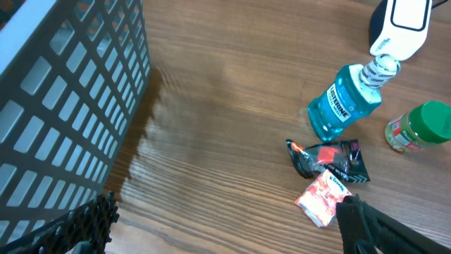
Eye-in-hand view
### Estimate the distance between the fingertips and the green-lidded jar @ (x=418, y=130). (in inches) Answer in JSON.
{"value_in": 15.9}

### Suppose you drive the end effector forward by 20 inches. Would you still come up short of the packet @ (x=335, y=155)? Answer in JSON.
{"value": false}

### Along the approach direction, how far is the mouthwash bottle @ (x=348, y=101) past the fingertips, in inches? Answer in JSON.
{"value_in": 9.1}

### Where does the packet @ (x=335, y=155) sit, left or right, with respect to the gripper? Answer in JSON.
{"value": "right"}

### Which way, and how far, should the hand shift sideways to be centered on the mouthwash bottle @ (x=348, y=101), in inches? Answer in JSON. Use signs: + is right.
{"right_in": 6.8}

